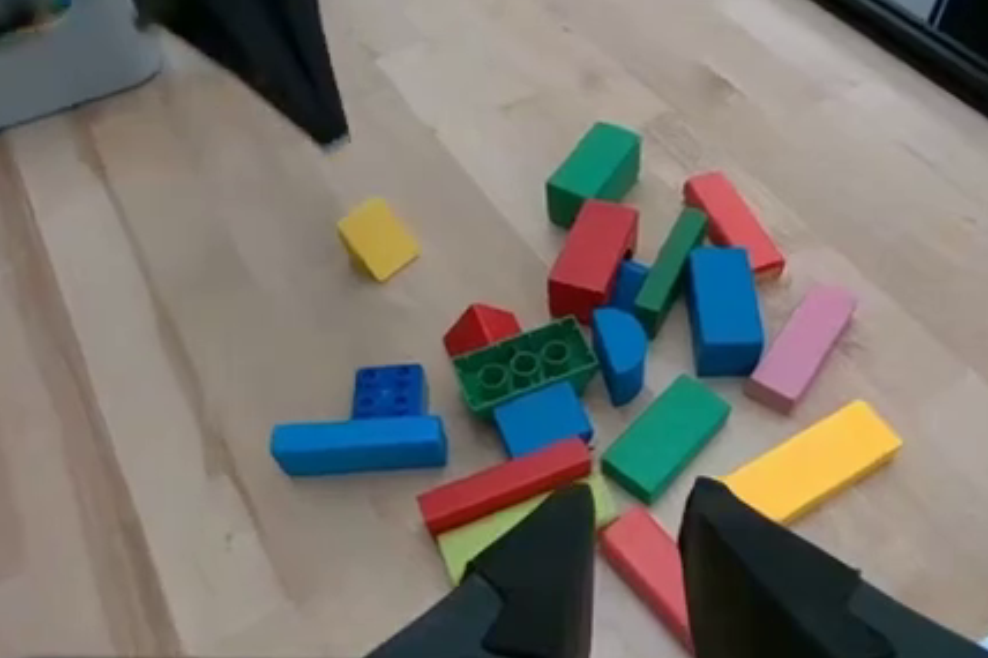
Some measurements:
To centre the green block seen at (686, 416) in the photo, should the camera be panned left or right? Format: JSON
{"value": "right"}

To bring the small red plastic block seen at (511, 481) into the middle of the view after focusing on the green block seen at (686, 416), should I tell the operator to pan right or left? Format: JSON
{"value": "left"}

